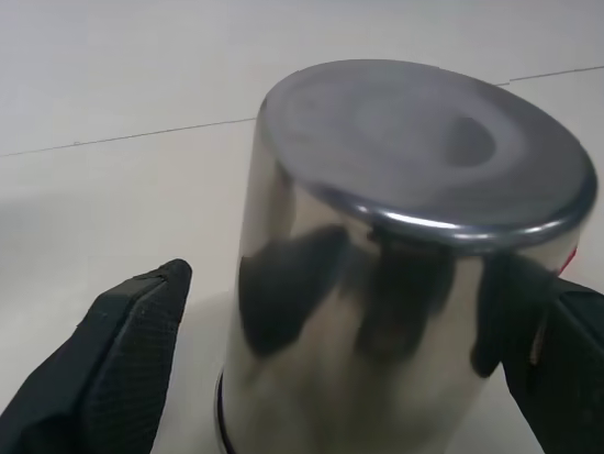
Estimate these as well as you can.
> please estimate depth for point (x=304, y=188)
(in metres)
roughly 0.060 metres
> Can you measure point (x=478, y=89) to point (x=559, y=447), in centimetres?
roughly 6.6 centimetres
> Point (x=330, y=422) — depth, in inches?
roughly 2.9 inches
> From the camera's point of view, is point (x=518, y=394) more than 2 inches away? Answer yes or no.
yes
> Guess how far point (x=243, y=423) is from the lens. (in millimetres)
roughly 87 millimetres
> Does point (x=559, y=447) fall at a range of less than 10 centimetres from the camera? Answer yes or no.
yes
